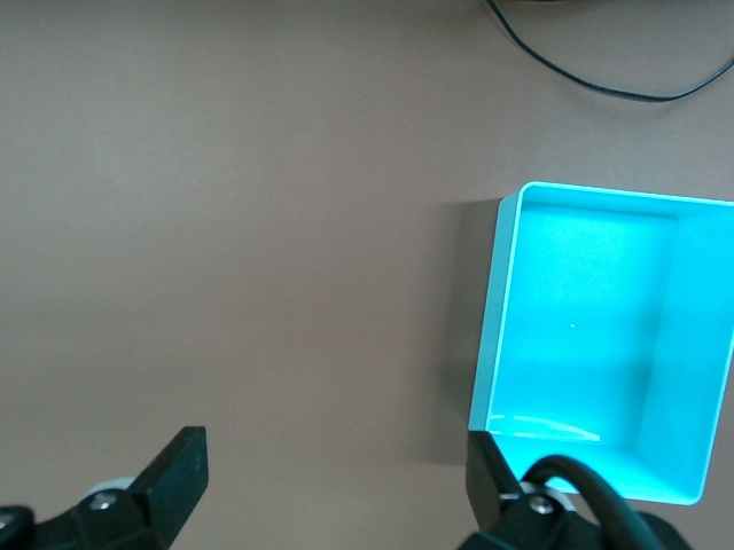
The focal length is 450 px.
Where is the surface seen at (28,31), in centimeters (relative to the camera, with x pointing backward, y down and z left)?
(-50.8, -28.2, 39.3)

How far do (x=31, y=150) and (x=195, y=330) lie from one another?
288mm

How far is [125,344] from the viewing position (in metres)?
0.553

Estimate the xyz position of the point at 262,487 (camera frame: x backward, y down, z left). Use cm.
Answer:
(-57.6, 27.6, 14.1)

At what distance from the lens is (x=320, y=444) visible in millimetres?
568

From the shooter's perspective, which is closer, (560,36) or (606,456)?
(560,36)

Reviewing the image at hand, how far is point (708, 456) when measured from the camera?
466mm

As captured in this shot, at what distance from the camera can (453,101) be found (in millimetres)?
517

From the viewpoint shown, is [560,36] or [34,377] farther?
[34,377]

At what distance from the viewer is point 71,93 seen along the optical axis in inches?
20.30

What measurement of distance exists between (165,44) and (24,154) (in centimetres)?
21.5

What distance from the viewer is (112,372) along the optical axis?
1.829 ft

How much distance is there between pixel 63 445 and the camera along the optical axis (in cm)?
57.0

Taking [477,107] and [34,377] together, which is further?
[34,377]

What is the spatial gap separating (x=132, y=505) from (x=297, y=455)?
0.494 metres

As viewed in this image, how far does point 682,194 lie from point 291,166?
0.472m

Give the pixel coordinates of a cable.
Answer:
(590, 84)

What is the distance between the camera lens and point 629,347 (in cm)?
55.2
